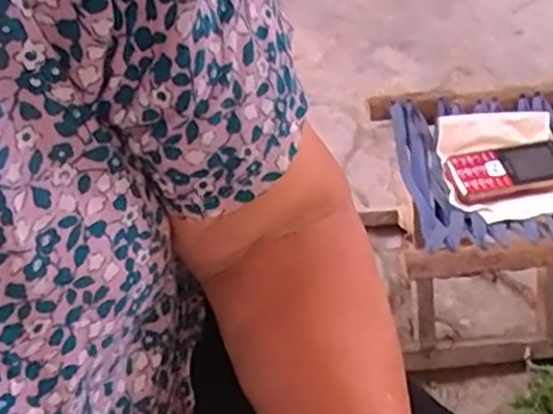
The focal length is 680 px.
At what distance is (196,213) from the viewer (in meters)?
0.297

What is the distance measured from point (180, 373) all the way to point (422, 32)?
969 millimetres

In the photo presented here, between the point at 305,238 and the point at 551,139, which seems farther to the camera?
the point at 551,139

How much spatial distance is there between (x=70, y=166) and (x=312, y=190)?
12.0 cm

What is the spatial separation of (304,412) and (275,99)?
0.458 feet

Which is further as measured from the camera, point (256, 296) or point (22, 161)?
point (256, 296)

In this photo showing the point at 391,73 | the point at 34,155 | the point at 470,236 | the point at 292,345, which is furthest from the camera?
the point at 391,73

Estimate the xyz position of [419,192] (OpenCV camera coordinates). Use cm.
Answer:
(14.3, -1.4, 68.4)

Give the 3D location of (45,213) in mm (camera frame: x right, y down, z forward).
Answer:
(-83, 2, 243)

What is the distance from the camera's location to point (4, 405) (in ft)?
0.855

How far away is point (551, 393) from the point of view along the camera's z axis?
0.783 m

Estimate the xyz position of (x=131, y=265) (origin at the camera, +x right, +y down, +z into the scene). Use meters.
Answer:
(-0.060, 0.024, 0.282)

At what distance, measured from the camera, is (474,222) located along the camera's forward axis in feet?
2.161

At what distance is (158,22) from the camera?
0.762ft

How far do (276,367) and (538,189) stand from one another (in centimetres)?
44.8

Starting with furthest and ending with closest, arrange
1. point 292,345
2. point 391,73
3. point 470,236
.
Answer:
point 391,73
point 470,236
point 292,345

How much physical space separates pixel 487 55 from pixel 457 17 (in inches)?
4.46

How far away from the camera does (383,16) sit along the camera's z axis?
1248 mm

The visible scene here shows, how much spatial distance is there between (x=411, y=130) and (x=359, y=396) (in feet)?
1.484

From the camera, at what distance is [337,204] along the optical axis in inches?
12.94

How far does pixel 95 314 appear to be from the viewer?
276mm

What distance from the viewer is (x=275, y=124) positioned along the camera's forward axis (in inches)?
11.35

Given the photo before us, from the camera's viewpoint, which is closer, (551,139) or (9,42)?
(9,42)
